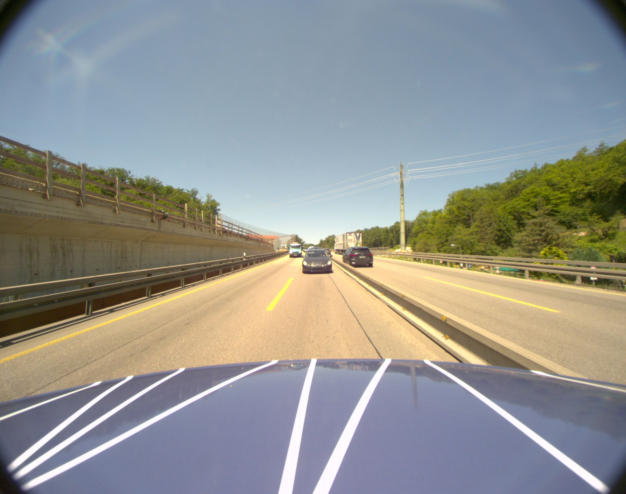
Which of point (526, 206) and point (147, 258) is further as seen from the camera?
point (526, 206)

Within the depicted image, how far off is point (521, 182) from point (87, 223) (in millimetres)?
95576

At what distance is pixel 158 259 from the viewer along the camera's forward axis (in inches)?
586

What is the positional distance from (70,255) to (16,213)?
3069 mm

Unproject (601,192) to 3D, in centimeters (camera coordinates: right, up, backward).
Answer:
(6404, 1282, -4909)

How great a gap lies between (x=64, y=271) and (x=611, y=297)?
19848 mm

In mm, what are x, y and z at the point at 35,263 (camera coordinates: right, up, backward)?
(-10418, -537, -8230)

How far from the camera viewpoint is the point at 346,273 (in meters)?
12.5

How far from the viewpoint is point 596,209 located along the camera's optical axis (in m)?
50.5

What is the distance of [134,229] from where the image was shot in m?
11.5

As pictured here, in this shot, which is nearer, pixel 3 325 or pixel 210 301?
pixel 3 325

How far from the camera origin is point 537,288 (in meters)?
8.35

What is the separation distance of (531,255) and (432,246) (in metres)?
44.4

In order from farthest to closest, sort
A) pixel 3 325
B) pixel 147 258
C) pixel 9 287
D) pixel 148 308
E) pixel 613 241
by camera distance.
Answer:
pixel 613 241 > pixel 147 258 > pixel 9 287 > pixel 148 308 > pixel 3 325

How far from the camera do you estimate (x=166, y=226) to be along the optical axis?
14.2m

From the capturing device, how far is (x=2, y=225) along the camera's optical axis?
6835mm

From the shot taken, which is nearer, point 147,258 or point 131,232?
point 131,232

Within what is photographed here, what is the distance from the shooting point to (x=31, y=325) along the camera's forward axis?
16.2ft

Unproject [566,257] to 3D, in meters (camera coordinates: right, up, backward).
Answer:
(32.77, -1.07, -28.50)

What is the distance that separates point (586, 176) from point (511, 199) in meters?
15.0

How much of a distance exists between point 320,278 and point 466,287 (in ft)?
20.8

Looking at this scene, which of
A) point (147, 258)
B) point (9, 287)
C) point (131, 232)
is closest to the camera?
point (9, 287)

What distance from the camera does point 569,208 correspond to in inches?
2274
